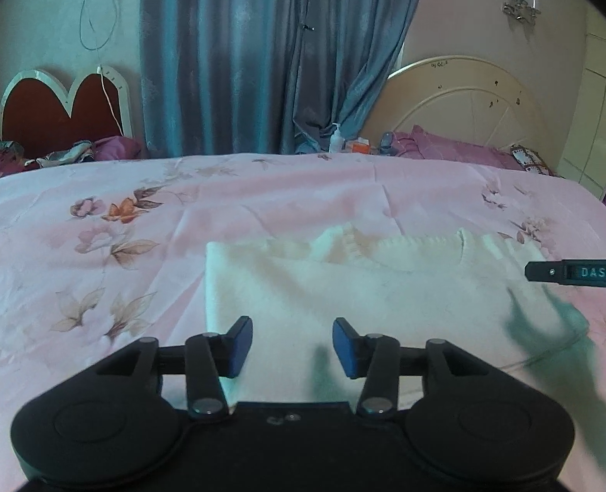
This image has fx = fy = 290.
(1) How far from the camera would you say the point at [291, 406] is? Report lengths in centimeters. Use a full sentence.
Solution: Seen from the camera, the point at [291, 406] lies at a depth of 6.0 cm.
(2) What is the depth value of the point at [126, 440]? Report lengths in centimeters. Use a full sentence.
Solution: From the lens, the point at [126, 440] is about 4.0 cm away.
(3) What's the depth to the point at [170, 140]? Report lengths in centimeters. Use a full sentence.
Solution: From the lens, the point at [170, 140] is about 131.2 cm away.
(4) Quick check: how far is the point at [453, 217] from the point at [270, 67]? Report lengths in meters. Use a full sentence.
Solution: The Euclidean distance from the point at [453, 217] to the point at [270, 67] measures 1.196 m.
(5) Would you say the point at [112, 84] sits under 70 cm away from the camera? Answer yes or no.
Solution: no
